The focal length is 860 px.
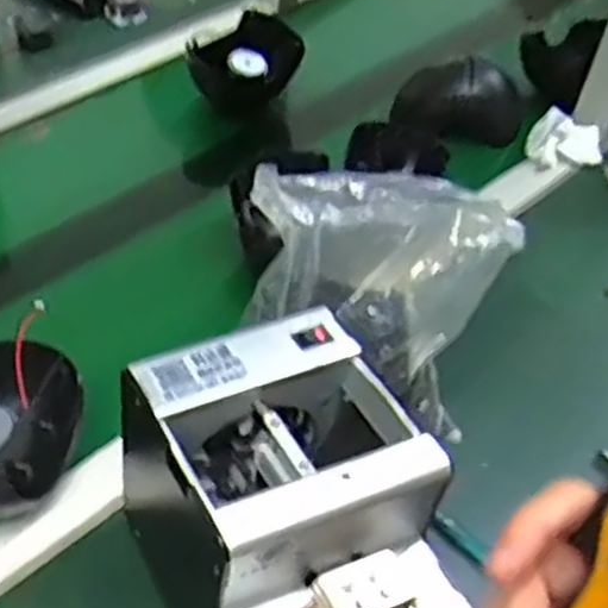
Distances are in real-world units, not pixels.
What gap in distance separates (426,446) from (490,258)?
0.469 feet

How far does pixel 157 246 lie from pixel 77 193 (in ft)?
0.947

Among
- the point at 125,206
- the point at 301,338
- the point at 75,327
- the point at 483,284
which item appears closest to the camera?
the point at 301,338

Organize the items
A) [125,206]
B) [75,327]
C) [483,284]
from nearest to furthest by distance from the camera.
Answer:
[483,284], [75,327], [125,206]

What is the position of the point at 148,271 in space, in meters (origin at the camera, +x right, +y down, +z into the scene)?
(-0.141, -0.029, 0.775)

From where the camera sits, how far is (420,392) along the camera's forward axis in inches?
23.43

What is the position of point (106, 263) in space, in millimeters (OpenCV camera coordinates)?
(-179, -37, 772)

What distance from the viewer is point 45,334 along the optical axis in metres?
0.777

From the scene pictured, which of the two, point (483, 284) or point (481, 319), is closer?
point (483, 284)

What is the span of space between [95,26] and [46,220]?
0.248 m

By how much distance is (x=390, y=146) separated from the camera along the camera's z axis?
82.2 centimetres

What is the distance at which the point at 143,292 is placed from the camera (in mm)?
778

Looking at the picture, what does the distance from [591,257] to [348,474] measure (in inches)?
19.37

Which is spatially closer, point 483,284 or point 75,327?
point 483,284

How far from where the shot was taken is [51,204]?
39.82 inches

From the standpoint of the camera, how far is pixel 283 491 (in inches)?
15.72

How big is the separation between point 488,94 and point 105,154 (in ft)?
1.357

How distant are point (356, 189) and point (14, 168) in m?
0.554

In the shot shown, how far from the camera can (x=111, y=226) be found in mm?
926

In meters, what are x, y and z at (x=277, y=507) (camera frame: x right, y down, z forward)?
(-0.012, 0.094, 0.390)

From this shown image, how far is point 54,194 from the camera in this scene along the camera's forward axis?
100.4 cm

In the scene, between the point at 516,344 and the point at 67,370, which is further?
the point at 516,344

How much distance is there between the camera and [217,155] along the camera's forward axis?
0.999m
